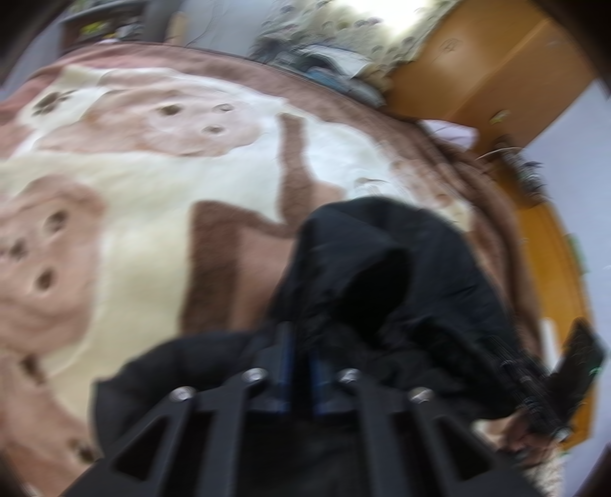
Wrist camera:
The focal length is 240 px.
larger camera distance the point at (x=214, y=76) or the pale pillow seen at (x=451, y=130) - The pale pillow seen at (x=451, y=130).
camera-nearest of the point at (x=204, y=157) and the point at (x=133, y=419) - The point at (x=133, y=419).
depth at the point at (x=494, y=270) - 486 mm.
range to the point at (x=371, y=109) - 748 mm.
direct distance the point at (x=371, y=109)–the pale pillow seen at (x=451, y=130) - 365 mm.
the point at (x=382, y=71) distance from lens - 1066 mm.
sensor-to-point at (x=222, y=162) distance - 329 mm.
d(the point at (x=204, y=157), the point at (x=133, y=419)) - 353 mm.
